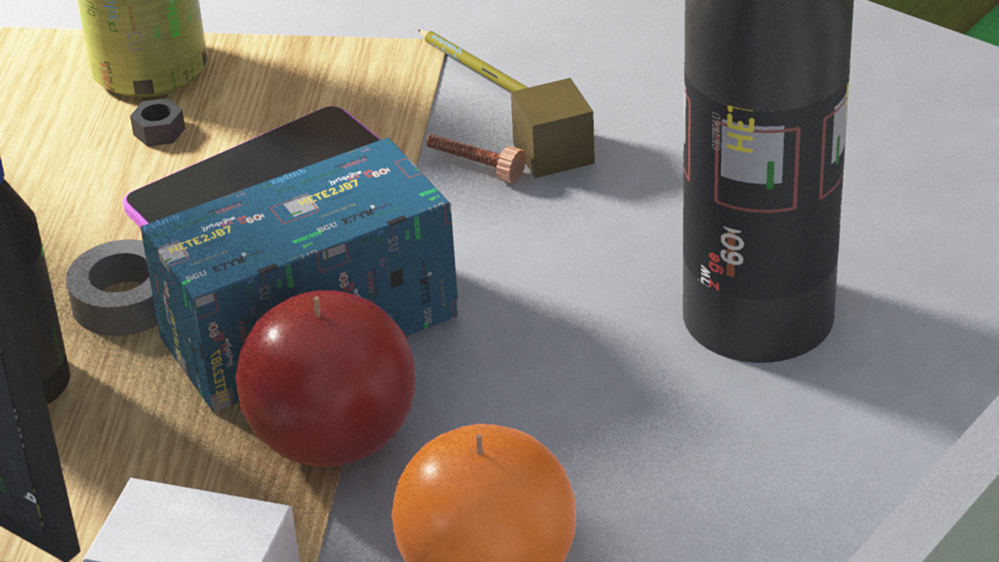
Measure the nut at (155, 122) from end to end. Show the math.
True span ~ 2.9 cm
Edge pixels: (131, 125), (183, 119)
Span in pixels = sqrt((183 - 131)**2 + (125 - 119)**2) = 52 px
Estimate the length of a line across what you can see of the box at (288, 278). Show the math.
True span ~ 15.6 cm
Edge pixels: (158, 326), (451, 220)
Span in pixels = sqrt((451 - 158)**2 + (326 - 220)**2) = 312 px
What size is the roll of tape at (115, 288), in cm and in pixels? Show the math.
True span ~ 4.0 cm
Edge pixels: (69, 297), (149, 282)
Span in pixels = sqrt((149 - 69)**2 + (297 - 282)**2) = 81 px
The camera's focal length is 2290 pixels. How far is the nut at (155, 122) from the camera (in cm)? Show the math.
Distance from the camera = focal length * true span / span in pixels = 2290 * 2.9 / 52 = 127.7 cm
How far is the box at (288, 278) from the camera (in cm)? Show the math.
Distance from the camera = focal length * true span / span in pixels = 2290 * 15.6 / 312 = 114.5 cm
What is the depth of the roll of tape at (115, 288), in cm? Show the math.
Distance from the camera = focal length * true span / span in pixels = 2290 * 4.0 / 81 = 113.1 cm
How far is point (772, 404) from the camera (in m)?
1.097
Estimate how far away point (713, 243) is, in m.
1.086
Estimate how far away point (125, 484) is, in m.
1.073
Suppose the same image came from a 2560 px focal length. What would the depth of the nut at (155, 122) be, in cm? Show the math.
Distance from the camera = focal length * true span / span in pixels = 2560 * 2.9 / 52 = 142.8 cm
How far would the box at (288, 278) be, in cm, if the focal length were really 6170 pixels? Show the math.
Distance from the camera = focal length * true span / span in pixels = 6170 * 15.6 / 312 = 308.5 cm
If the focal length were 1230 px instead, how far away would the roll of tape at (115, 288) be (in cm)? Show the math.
Distance from the camera = focal length * true span / span in pixels = 1230 * 4.0 / 81 = 60.7 cm
